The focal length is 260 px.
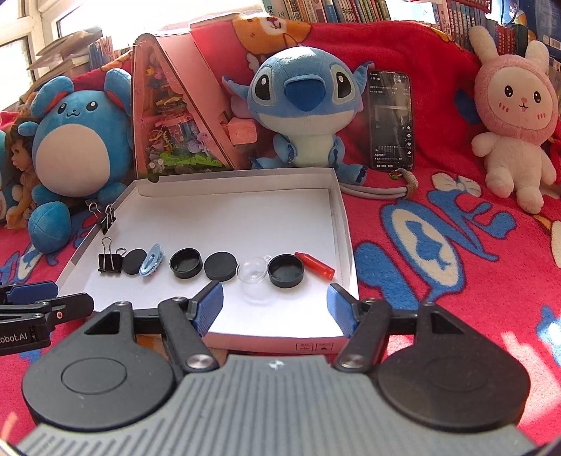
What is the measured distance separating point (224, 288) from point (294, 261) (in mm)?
71

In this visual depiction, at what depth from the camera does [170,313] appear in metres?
0.08

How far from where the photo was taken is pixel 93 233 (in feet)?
0.89

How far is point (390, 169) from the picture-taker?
1.263ft

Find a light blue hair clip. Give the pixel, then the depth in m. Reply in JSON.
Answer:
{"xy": [151, 261], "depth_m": 0.256}

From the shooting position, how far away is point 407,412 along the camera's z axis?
0.04 metres

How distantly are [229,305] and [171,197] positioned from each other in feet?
0.69

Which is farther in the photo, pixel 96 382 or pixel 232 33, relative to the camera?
pixel 232 33

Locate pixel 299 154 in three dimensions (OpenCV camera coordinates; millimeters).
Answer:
(30, -90, 333)

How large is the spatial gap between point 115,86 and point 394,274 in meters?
0.44

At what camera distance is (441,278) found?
0.717 ft

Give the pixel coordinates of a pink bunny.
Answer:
[515, 115]

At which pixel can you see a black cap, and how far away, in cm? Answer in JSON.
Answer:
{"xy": [286, 270], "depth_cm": 24.1}

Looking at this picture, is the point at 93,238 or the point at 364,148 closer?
the point at 93,238

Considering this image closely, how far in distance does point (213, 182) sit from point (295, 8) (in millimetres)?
345

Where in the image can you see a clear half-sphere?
(254, 272)

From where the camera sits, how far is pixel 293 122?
301mm

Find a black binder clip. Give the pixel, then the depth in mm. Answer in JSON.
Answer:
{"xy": [109, 261], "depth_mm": 255}

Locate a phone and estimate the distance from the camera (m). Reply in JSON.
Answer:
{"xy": [391, 119], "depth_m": 0.359}

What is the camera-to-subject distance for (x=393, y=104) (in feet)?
1.15

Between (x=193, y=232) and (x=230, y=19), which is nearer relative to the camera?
(x=193, y=232)

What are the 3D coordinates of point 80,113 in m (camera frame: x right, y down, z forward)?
(-0.296, -0.166, 0.286)

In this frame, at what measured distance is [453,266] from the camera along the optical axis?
22.6 cm
